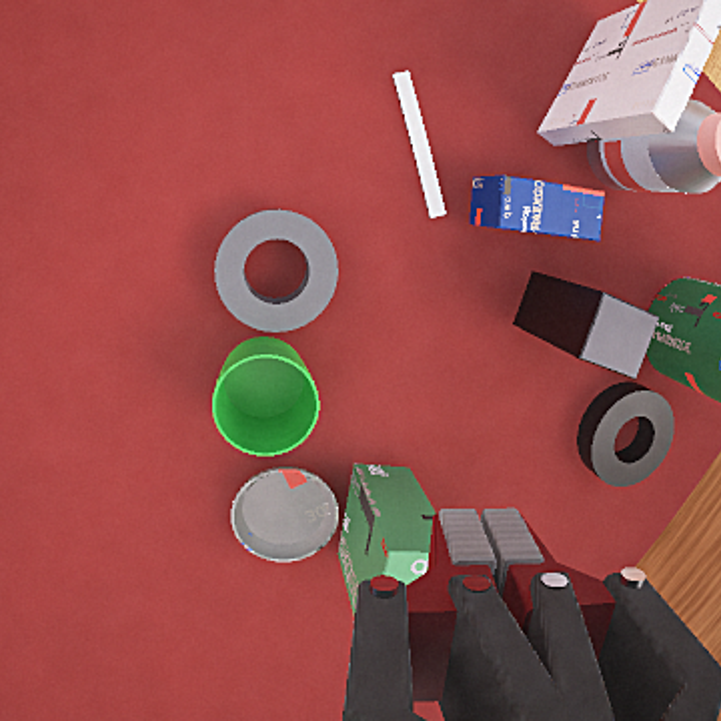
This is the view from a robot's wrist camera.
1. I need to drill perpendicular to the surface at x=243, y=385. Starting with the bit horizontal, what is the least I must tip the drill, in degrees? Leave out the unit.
90
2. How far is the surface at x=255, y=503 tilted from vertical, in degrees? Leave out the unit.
89
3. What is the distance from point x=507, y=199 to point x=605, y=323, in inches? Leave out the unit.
3
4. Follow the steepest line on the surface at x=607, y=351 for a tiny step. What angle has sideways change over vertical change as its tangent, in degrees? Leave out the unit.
90
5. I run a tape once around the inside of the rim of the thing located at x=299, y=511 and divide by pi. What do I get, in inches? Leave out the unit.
2
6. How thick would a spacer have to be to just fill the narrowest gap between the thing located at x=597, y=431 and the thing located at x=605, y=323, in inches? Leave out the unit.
2
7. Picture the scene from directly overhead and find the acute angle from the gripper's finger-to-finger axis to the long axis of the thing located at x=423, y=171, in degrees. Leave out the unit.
73
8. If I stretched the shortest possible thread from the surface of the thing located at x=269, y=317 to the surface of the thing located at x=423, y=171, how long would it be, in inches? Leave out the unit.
2
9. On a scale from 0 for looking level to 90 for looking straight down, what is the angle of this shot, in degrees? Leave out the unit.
72
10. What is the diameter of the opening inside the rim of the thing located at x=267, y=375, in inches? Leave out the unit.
2
